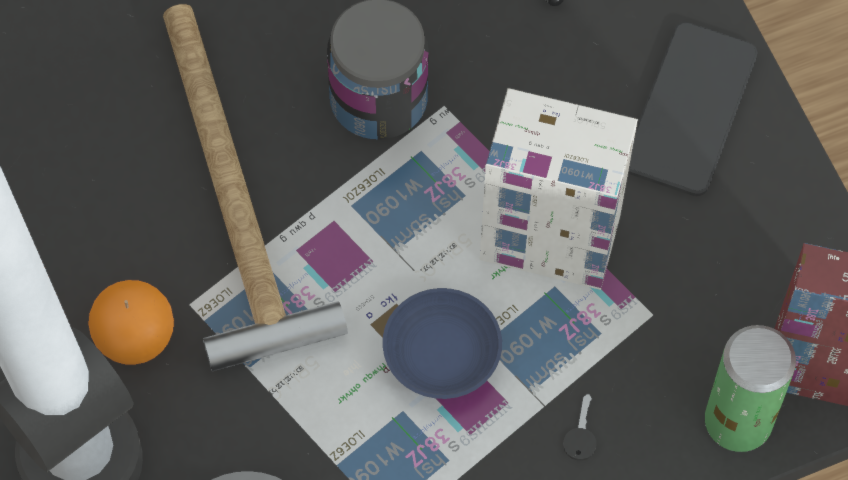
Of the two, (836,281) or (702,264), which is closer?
(836,281)

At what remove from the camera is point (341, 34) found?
197.9cm

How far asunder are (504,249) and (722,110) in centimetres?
22.9

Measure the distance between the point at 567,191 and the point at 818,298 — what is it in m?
0.202

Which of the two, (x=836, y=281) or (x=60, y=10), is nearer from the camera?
(x=836, y=281)

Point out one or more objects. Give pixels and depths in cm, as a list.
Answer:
- jar (378, 69): 196.6 cm
- phone (691, 108): 205.9 cm

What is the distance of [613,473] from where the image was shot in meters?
1.934

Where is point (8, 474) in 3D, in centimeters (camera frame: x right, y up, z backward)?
(-31.9, -18.0, -193.0)

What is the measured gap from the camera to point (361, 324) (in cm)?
198.5

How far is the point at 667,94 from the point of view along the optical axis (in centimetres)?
206.4

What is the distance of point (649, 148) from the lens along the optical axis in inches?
80.44

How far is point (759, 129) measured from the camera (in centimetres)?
206.1

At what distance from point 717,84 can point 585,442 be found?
0.333m

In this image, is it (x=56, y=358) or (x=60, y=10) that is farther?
(x=60, y=10)

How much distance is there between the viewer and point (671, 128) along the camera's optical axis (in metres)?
2.051

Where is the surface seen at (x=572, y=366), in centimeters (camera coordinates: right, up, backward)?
(11.7, -9.9, -197.1)

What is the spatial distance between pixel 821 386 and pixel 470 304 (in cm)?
28.0

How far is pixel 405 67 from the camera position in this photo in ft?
6.454
